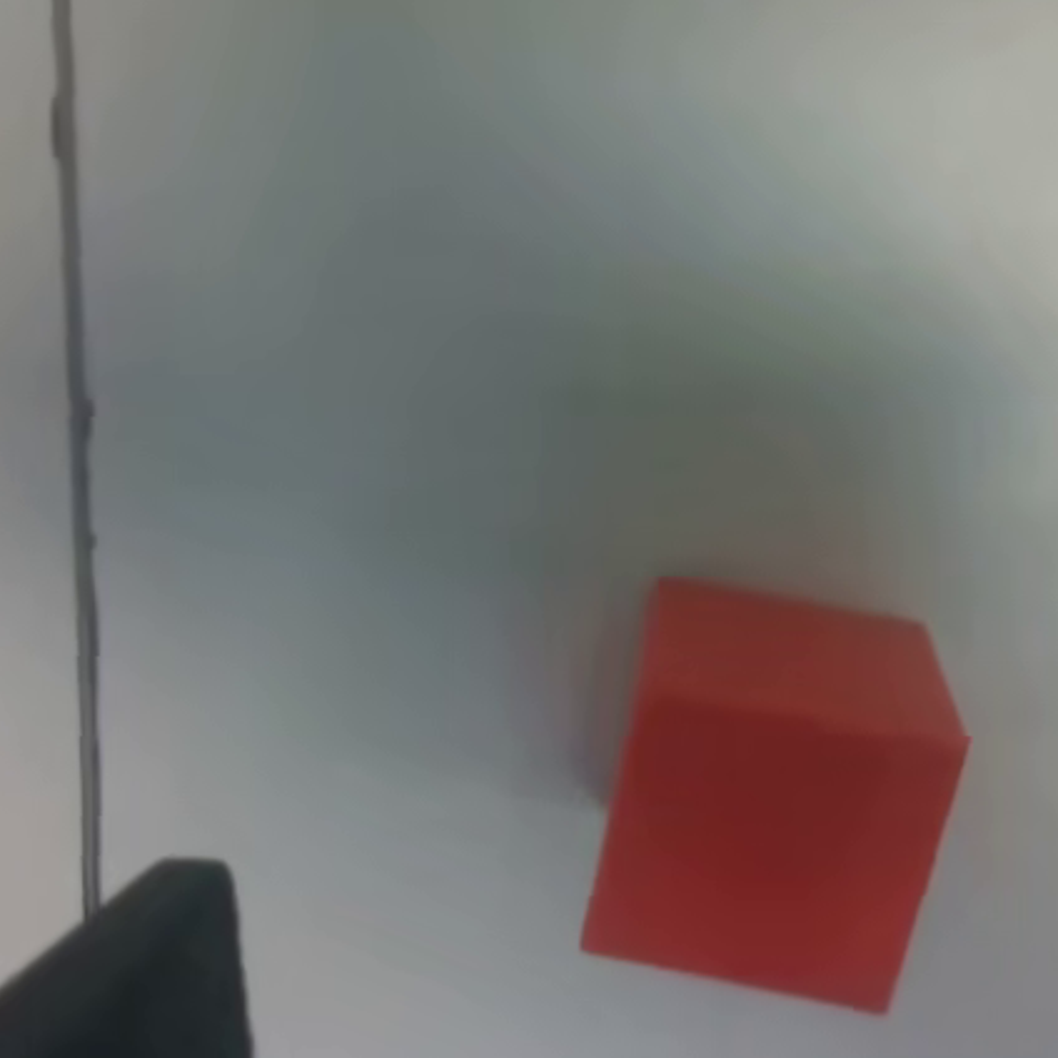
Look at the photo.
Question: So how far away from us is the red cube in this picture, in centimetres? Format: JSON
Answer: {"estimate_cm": 18.4}

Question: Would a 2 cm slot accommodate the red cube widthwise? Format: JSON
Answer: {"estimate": false}

